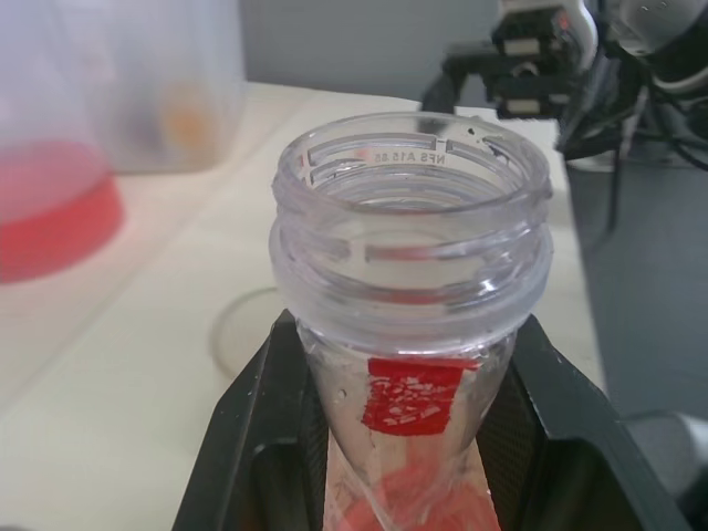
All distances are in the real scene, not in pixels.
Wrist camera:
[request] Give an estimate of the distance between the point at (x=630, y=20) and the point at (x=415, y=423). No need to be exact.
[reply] 36 cm
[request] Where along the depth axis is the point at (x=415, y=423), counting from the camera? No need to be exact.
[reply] 6 cm
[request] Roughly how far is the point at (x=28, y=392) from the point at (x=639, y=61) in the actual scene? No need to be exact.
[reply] 50 cm
